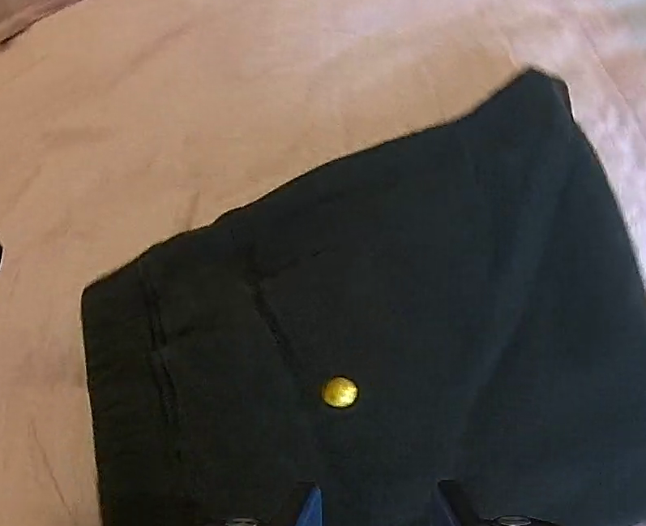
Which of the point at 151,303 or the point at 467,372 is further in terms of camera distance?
the point at 151,303

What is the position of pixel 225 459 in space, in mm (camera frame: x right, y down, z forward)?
(-51, 98, 292)

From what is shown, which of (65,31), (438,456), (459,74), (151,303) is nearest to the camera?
(438,456)

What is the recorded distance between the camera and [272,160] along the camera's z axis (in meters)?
0.431

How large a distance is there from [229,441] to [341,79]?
291 mm

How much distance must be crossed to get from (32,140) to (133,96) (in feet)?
0.379

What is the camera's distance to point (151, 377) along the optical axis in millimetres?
322

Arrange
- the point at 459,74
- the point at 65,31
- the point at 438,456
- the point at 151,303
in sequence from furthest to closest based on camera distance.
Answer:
the point at 65,31
the point at 459,74
the point at 151,303
the point at 438,456

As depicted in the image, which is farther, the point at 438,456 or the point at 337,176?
the point at 337,176

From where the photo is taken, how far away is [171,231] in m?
0.422

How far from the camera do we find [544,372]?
0.275 metres

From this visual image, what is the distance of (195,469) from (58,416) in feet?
0.414

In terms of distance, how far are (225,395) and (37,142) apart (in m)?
0.370

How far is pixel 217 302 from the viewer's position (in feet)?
1.084

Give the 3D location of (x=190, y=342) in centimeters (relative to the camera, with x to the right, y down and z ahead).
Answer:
(-7.4, 4.2, 32.5)

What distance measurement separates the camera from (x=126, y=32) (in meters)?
0.572

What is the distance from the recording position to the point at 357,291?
0.315 metres

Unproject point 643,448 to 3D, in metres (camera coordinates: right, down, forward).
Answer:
(0.154, 0.085, 0.249)

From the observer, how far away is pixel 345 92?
0.449 meters

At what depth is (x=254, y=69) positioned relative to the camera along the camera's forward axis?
1.613 ft

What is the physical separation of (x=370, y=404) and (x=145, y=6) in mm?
505

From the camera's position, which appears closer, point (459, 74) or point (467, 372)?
point (467, 372)

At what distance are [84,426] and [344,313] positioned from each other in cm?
18.2
